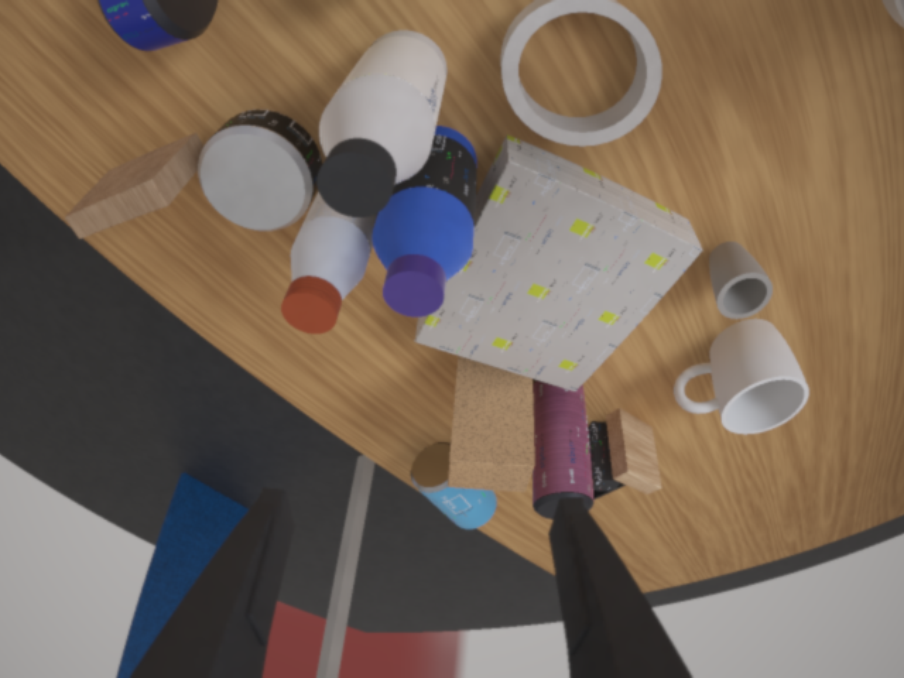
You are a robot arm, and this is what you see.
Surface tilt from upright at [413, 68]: 0 degrees
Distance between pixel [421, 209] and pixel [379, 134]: 6.3 cm
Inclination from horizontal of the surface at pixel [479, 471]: 0 degrees
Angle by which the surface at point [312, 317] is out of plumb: 90 degrees
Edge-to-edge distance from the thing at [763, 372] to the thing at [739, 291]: 5.2 cm
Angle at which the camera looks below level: 43 degrees
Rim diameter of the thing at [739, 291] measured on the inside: 3.7 cm
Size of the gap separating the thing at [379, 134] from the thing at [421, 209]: 1.5 cm
